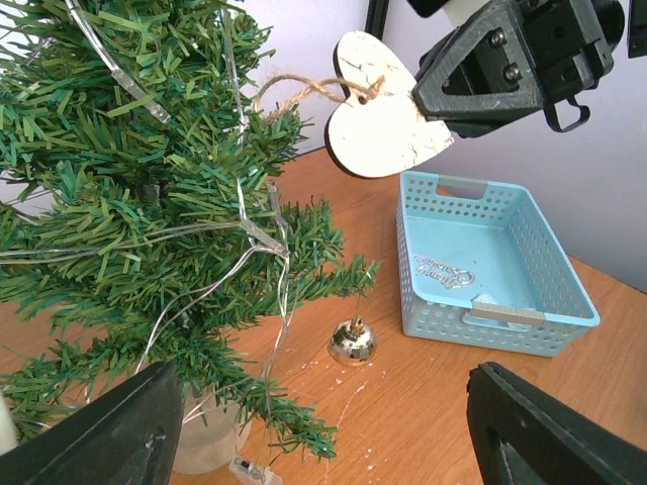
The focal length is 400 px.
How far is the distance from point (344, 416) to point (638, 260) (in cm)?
58.0

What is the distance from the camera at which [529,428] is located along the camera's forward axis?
6.2 centimetres

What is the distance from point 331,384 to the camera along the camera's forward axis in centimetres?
43.0

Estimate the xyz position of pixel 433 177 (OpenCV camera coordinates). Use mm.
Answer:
(186, -109, 651)

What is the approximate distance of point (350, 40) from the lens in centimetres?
19.1

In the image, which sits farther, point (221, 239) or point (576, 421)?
point (221, 239)

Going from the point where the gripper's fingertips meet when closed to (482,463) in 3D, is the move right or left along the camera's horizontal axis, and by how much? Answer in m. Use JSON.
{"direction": "right", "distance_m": 0.033}

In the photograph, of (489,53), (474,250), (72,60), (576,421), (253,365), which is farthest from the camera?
(474,250)

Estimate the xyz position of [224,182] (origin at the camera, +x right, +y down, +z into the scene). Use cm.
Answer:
(-4.1, -2.6, 16.9)

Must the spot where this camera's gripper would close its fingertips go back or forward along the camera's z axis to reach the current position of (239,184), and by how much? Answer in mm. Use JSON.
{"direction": "forward", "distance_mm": 81}

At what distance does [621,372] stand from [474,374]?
21.09 inches

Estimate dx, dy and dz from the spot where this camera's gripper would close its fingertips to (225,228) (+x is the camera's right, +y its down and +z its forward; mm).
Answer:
(-48, -42, 99)

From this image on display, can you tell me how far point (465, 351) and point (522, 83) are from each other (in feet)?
1.15

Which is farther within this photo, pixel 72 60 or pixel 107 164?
pixel 107 164

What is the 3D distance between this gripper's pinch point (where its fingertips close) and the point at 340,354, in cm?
21.4

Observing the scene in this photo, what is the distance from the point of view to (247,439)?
0.38 m

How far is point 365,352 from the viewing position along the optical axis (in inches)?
11.81

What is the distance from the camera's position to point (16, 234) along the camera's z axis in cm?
18.8

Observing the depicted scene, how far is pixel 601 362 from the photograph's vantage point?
19.29 inches

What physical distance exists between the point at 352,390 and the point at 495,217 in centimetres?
41.6

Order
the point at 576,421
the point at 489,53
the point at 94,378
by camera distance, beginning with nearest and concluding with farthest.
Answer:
the point at 576,421 → the point at 94,378 → the point at 489,53

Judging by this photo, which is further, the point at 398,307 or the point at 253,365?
the point at 398,307

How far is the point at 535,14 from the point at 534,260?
43.1 centimetres

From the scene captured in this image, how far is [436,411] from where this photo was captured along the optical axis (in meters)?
0.42

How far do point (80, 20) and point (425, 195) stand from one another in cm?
60.2

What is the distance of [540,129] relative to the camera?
0.69 metres

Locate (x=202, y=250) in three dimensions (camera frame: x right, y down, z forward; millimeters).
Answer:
(-63, 3, 211)
